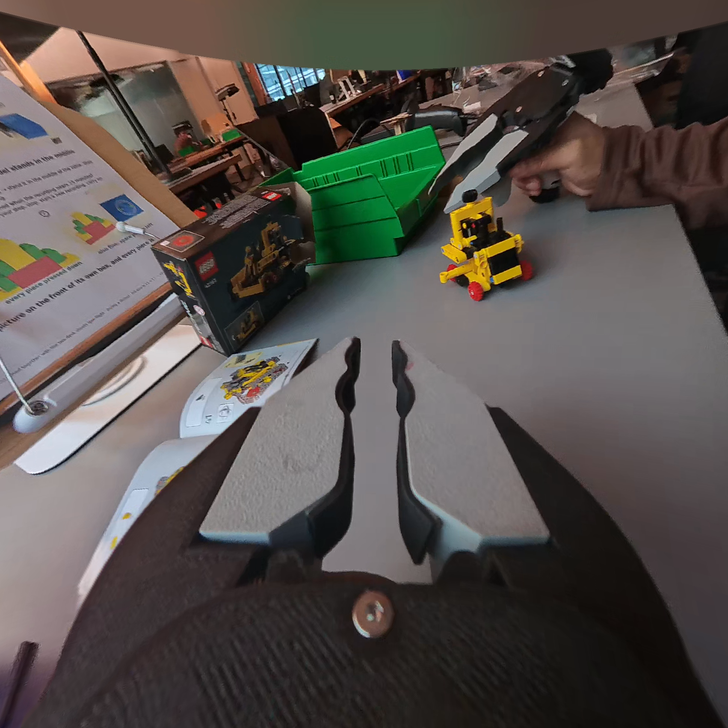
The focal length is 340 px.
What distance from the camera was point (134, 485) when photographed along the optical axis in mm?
252

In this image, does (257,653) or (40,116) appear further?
(40,116)

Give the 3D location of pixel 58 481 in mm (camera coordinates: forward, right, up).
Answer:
(315, -269, -105)

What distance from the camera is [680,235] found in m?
0.290

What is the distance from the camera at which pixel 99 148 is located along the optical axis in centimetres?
38.6

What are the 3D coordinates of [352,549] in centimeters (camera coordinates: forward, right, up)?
(18.0, -0.5, -9.8)

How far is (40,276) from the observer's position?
1.014 feet

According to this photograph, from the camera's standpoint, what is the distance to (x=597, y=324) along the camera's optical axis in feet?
0.800

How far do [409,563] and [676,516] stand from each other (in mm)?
120

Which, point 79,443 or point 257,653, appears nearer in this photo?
point 257,653

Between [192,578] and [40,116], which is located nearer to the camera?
[192,578]

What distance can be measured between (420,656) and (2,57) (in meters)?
7.485

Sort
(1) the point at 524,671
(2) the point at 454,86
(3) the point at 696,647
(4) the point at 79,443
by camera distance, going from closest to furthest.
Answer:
1. (1) the point at 524,671
2. (3) the point at 696,647
3. (4) the point at 79,443
4. (2) the point at 454,86

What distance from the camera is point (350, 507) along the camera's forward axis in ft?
0.260

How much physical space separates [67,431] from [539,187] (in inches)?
22.90

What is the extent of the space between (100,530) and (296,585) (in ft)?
0.917

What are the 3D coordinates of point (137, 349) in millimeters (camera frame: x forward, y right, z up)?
(330, -208, 12)

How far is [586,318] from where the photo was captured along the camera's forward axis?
251mm

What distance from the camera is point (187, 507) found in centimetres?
6.9

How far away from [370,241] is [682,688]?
45.2 cm

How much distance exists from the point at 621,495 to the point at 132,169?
1.734ft

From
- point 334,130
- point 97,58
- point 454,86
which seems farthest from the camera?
point 334,130

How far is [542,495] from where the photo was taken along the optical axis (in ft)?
0.226
